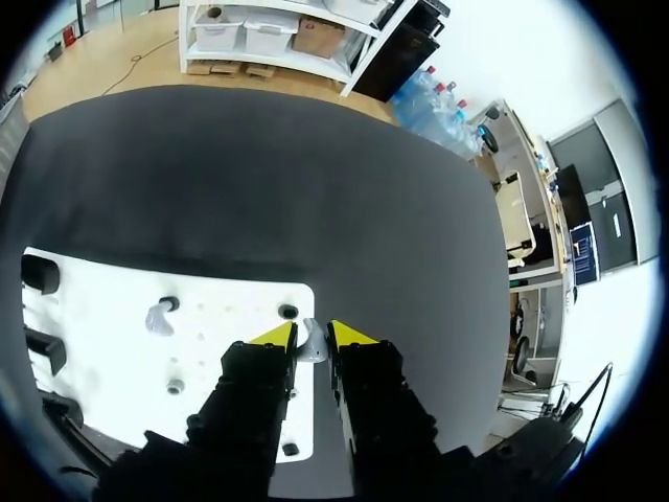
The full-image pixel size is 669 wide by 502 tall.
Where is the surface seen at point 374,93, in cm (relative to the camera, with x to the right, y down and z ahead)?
(40.1, -112.2, 133.7)

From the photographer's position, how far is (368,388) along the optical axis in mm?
64

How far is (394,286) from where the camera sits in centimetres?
18.4

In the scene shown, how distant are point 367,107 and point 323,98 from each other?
1.118ft

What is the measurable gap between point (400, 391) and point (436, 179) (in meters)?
0.25

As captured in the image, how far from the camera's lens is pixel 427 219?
0.22m

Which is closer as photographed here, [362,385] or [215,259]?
[362,385]

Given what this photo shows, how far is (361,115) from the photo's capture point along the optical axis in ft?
0.72

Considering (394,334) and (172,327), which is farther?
(394,334)

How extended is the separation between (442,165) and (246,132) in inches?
9.81

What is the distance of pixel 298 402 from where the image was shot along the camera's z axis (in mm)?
129

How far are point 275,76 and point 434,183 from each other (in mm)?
1418

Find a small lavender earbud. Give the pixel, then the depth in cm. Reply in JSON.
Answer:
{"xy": [310, 345], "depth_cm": 9.5}

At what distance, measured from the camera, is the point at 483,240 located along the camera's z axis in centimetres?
26.3

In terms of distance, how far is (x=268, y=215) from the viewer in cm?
15.7

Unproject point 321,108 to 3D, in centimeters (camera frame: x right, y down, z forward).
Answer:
(0.1, -14.2, 20.1)

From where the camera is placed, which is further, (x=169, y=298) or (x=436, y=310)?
(x=436, y=310)

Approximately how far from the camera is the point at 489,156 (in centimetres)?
191.2
